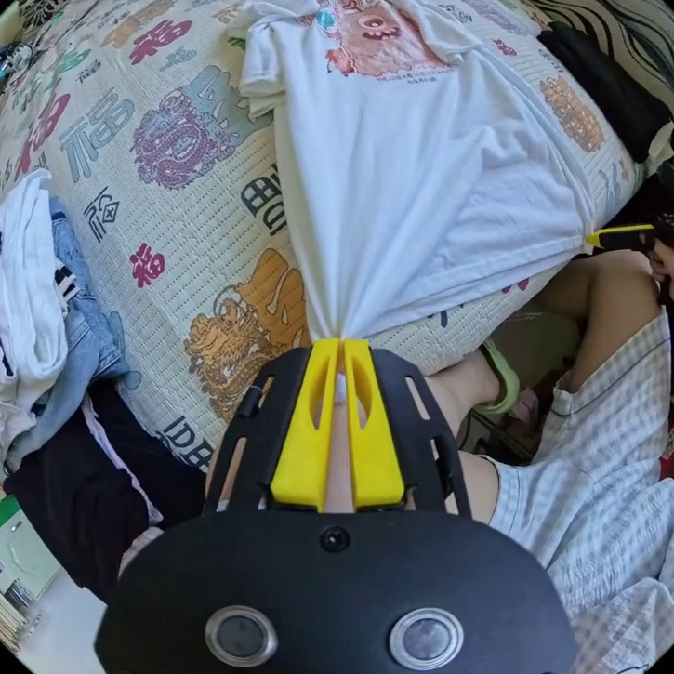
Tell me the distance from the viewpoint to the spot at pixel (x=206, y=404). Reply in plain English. About 11.1 in.
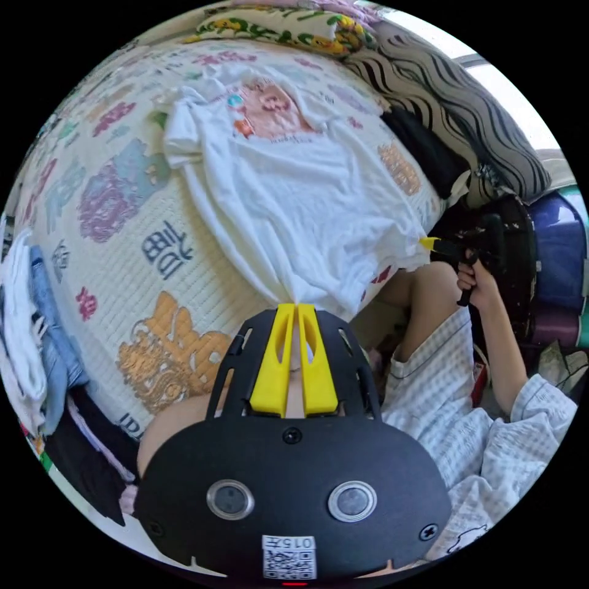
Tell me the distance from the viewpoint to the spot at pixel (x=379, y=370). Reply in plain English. About 34.3 in.
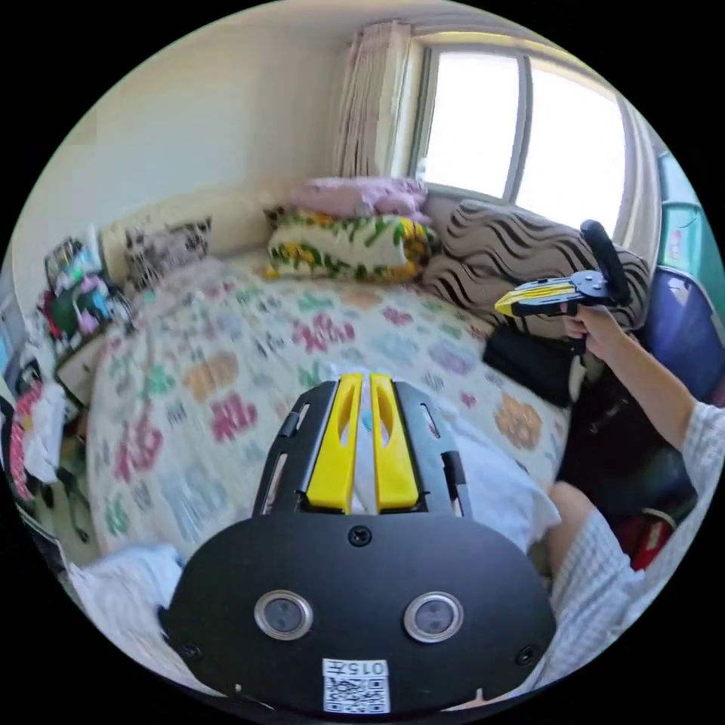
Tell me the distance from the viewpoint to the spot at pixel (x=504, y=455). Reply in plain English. About 16.9 in.
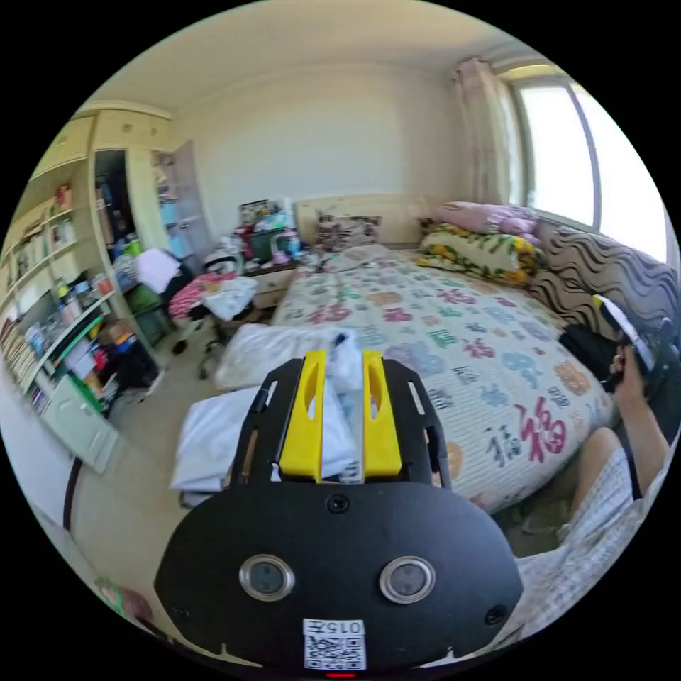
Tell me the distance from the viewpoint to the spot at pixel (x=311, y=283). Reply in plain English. About 50.5 in.
